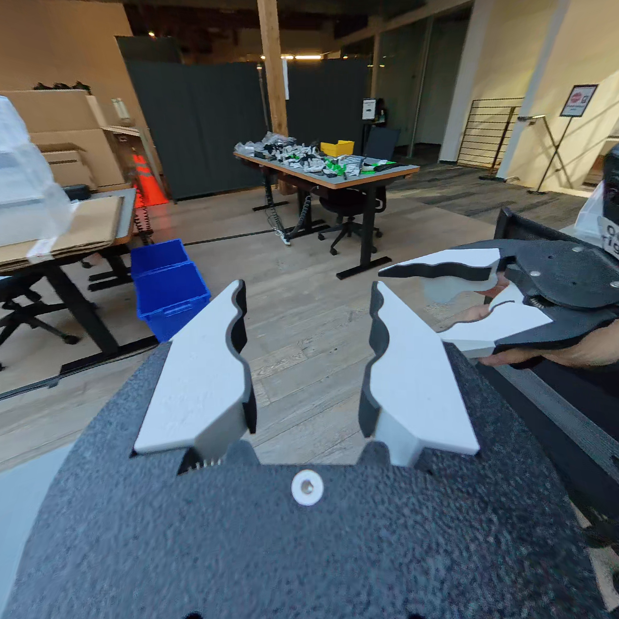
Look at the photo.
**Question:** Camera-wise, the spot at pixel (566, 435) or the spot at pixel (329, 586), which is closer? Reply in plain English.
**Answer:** The spot at pixel (329, 586) is nearer.

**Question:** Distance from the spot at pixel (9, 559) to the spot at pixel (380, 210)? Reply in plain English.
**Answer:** Roughly 2.673 meters.

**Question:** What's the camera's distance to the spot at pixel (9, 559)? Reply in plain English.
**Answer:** The camera is 0.328 meters from the spot at pixel (9, 559).

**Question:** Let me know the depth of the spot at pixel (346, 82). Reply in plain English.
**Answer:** Somewhere near 4.298 meters.

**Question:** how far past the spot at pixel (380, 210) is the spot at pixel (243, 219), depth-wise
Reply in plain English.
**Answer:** 1.144 meters farther.

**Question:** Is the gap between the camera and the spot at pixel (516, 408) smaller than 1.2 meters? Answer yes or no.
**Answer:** yes

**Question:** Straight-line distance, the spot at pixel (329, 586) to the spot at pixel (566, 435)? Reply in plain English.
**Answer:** They're about 0.846 meters apart.

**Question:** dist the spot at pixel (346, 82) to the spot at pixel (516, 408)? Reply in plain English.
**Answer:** Just about 5.405 meters.

